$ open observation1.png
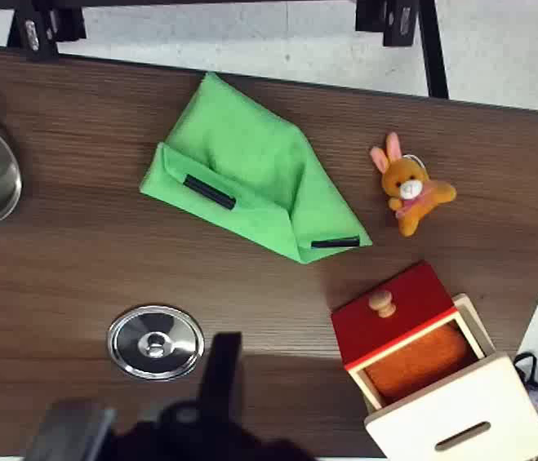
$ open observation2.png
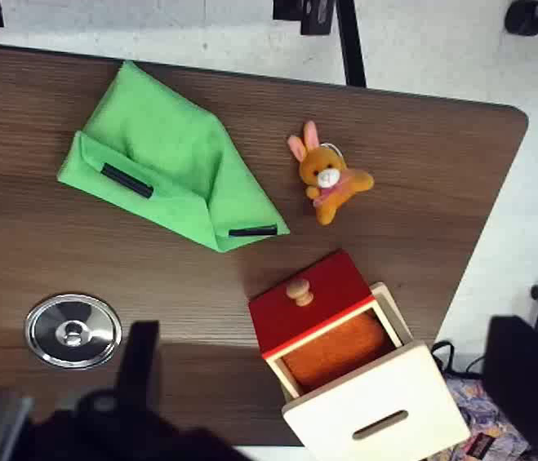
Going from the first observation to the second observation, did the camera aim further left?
No
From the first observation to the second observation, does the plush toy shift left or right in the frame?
Left
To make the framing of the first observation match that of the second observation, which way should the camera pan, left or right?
Right
